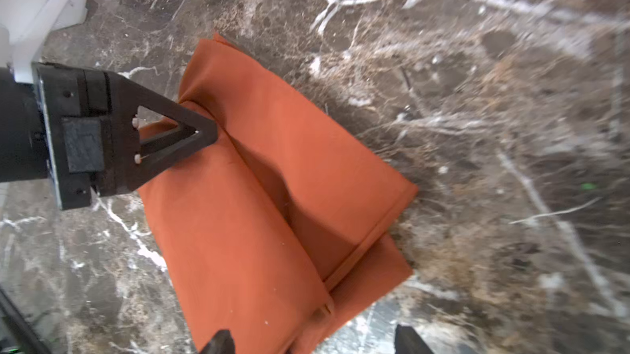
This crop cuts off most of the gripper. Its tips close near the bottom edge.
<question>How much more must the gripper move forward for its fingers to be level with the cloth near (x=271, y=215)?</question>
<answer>81 mm</answer>
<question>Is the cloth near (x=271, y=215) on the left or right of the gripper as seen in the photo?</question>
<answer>left</answer>
